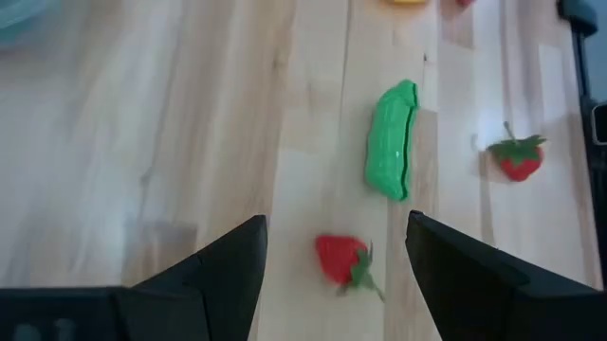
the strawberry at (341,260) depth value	18.6 centimeters
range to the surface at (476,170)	26.5 centimeters
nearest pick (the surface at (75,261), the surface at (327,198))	the surface at (75,261)
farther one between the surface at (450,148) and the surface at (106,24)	the surface at (450,148)
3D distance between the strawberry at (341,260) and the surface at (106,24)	21.0 centimeters
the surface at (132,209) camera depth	17.8 centimeters
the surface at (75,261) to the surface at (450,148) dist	27.4 centimeters
